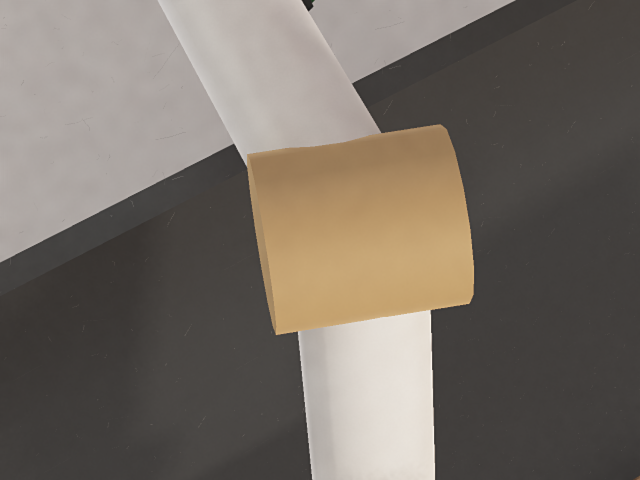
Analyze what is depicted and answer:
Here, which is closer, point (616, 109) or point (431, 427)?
point (431, 427)

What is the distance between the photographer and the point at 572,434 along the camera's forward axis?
6.726 ft

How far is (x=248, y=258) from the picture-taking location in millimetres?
1363

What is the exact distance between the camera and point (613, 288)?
178.1 centimetres

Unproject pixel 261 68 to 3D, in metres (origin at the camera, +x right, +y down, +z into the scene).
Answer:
(-0.029, -0.084, 1.024)

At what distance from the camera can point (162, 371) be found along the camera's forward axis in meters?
1.429

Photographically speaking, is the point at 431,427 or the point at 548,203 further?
the point at 548,203

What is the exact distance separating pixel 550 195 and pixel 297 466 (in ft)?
1.090

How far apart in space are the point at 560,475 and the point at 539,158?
2.381 feet

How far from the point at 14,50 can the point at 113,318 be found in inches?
53.16

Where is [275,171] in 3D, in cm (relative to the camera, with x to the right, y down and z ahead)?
(-2.0, -3.2, 96.5)

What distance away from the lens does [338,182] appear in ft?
3.146

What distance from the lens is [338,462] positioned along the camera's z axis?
3.546 ft

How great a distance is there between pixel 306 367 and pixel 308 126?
0.129 metres

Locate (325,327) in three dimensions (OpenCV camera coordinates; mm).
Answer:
(3, 42, 1004)

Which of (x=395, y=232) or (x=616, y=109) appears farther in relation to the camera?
(x=616, y=109)

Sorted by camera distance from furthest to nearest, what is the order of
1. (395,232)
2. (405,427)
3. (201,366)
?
(201,366) → (405,427) → (395,232)

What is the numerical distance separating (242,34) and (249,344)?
0.465 metres

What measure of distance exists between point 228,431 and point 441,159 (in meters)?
0.650

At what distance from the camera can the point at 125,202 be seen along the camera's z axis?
1.256 m

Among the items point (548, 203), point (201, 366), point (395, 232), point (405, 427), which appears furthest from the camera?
point (548, 203)

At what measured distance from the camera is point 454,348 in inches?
66.61

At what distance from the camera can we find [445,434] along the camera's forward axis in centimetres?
184.8
